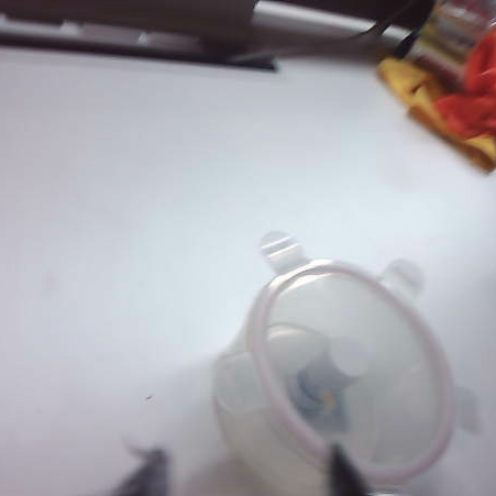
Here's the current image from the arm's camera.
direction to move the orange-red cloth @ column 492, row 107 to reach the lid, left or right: left
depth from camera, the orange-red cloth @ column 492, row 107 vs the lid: farther
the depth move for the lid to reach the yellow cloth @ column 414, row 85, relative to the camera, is farther
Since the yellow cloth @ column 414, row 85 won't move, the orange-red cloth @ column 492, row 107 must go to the left in the image to meet it.
